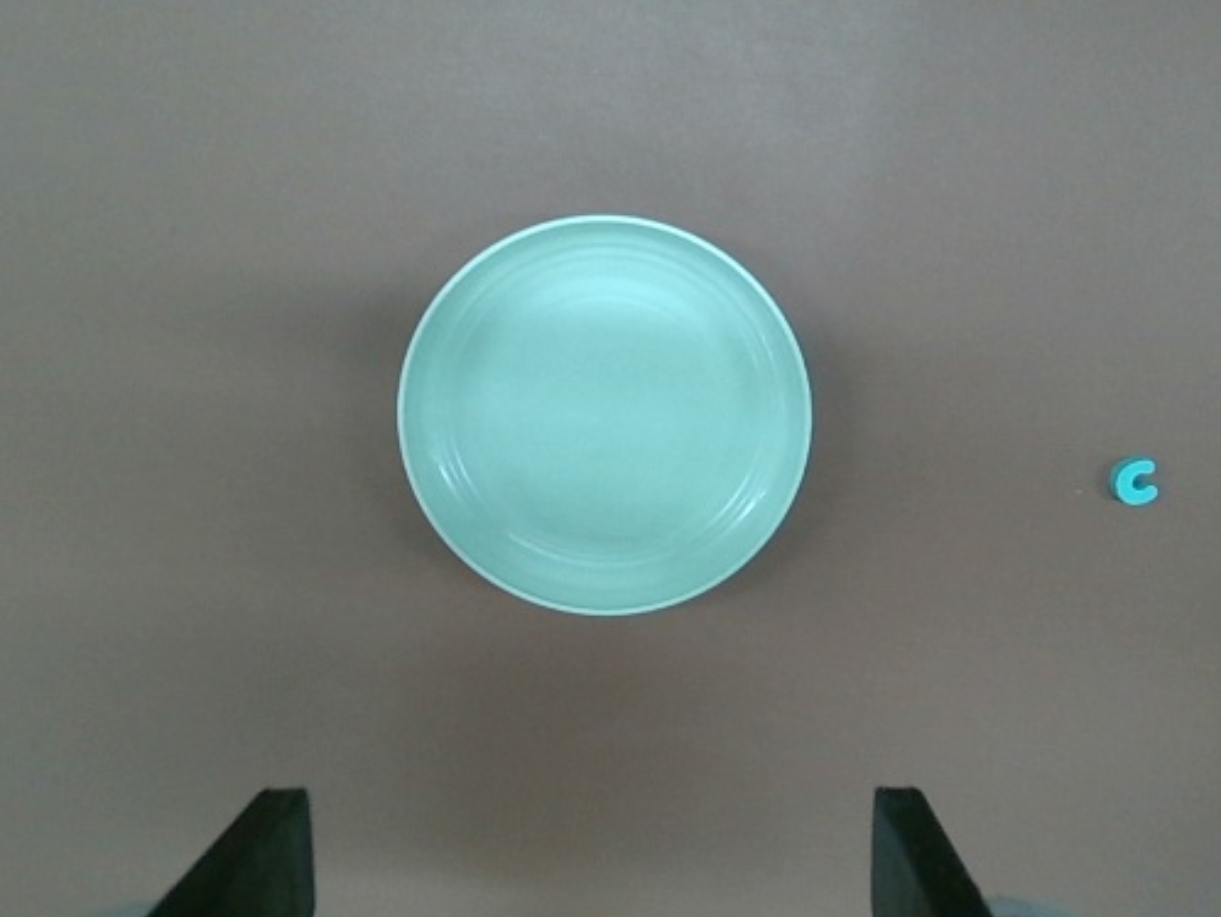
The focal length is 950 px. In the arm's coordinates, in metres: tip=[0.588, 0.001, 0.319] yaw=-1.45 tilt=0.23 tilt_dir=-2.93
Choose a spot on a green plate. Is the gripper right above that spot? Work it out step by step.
Green plate: pixel (606, 391)
Going straight down, the gripper lands at: (619, 377)
Offset right in the image ≈ -0.006 m
Offset up in the image ≈ -0.006 m
Image right, in the arm's axes = (cos(yaw), sin(yaw)) = (cos(-1.45), sin(-1.45)) = (0.121, -0.993)
Image up, in the arm's axes = (-sin(yaw), cos(yaw)) = (0.993, 0.121)
Move = offset right × image right + offset up × image up = -0.006 × (0.121, -0.993) + (-0.006) × (0.993, 0.121) = (-0.007, 0.005) m
Goal = tip + move = (0.588, 0.001) + (-0.007, 0.005) = (0.581, 0.006) m
Distance to move = √((-0.007)² + 0.005²) = 0.009 m
Lined up (within 0.02 m)? 0.009 < 0.02, so yes
